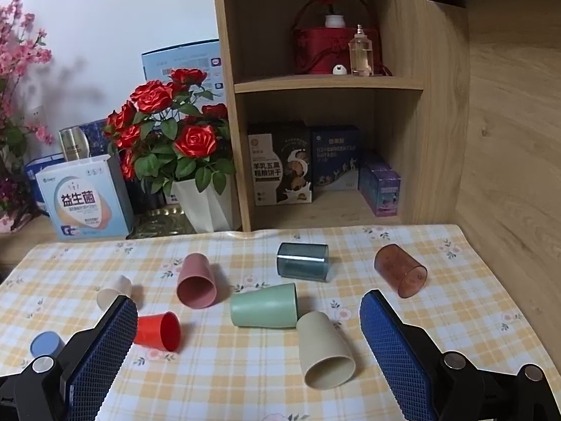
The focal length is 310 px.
For someone behind the camera facing the same way, is the red cup @ (160, 332) on their right-hand side?
no
If the arm swaps the places of the red cup @ (160, 332) and the beige cup @ (325, 357), which way does the red cup @ (160, 332) travel in the image, left or right?
right
